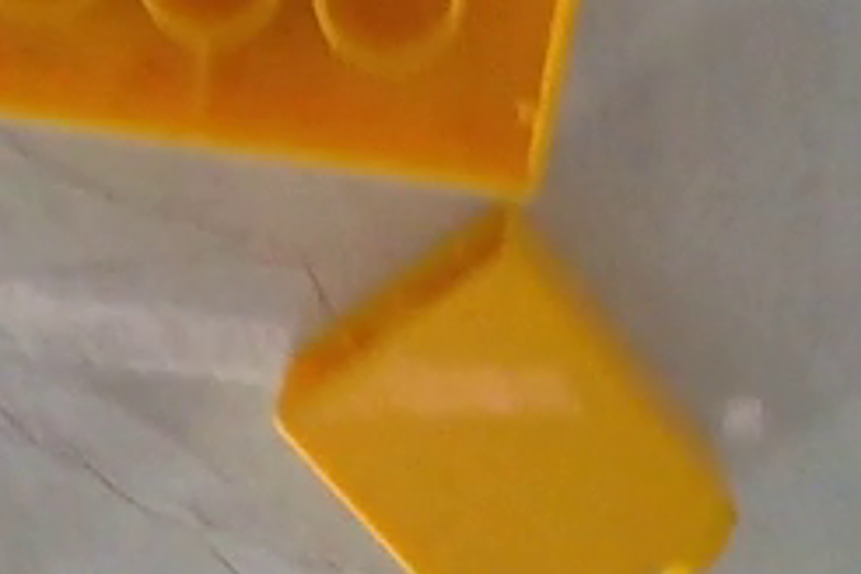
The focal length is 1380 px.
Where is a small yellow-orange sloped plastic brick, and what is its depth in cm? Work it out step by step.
Location: (505, 432)
Edge pixels: (388, 549), (633, 351)
Apparent size = √((633 − 388)² + (549 − 351)²) = 315 px
Physical size ≈ 3.3 cm
Depth = focal length × physical size / apparent size = 1380 × 3.3 / 315 = 14.5 cm
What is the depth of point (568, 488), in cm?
14.0
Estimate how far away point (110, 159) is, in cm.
15.0
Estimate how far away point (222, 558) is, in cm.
16.6
